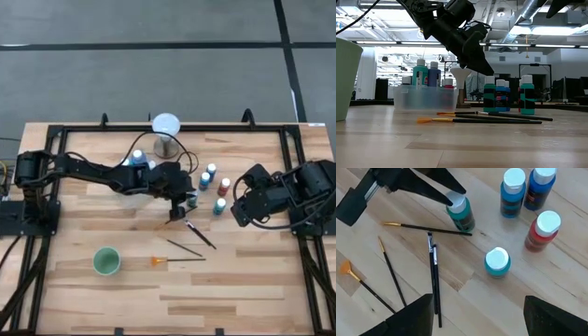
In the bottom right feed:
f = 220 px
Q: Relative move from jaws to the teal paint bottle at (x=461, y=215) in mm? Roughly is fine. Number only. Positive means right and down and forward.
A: (-10, -17, 206)
